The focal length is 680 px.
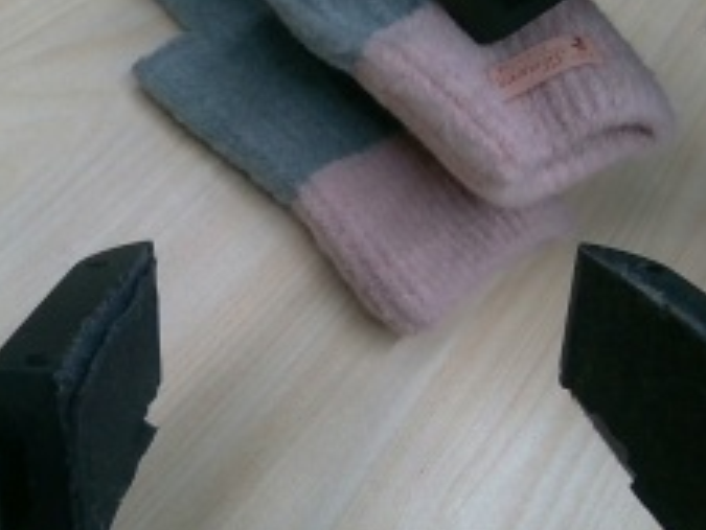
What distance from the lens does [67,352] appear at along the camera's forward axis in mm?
70

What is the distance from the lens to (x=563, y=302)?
21.9 cm

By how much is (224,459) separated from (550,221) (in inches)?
4.59

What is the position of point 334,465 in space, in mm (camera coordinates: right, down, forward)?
(-5, 51, 173)

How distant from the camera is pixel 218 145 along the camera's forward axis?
0.20 meters

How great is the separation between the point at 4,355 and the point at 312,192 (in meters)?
0.12

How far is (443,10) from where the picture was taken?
0.584 ft

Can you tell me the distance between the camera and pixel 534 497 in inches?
7.35

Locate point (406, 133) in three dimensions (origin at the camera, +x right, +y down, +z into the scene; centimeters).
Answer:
(1.6, -4.1, 21.0)

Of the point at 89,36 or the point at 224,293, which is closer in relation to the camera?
the point at 224,293

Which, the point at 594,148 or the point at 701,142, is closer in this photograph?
the point at 594,148

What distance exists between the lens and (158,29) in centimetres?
21.7

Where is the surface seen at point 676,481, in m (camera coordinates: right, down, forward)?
(0.037, 0.025, 0.081)

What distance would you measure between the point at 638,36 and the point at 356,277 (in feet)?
0.63

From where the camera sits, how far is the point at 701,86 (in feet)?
0.96

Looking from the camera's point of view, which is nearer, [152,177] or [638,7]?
[152,177]

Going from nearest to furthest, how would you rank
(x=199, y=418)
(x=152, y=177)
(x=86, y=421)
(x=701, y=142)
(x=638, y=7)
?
(x=86, y=421)
(x=199, y=418)
(x=152, y=177)
(x=701, y=142)
(x=638, y=7)

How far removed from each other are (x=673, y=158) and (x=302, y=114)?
15.0cm

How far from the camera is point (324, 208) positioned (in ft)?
0.61

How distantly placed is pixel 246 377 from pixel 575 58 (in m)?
0.12

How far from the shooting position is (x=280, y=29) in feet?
0.72

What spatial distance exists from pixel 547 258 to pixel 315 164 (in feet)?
0.28

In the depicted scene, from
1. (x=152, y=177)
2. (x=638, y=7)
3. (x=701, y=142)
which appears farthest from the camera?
(x=638, y=7)
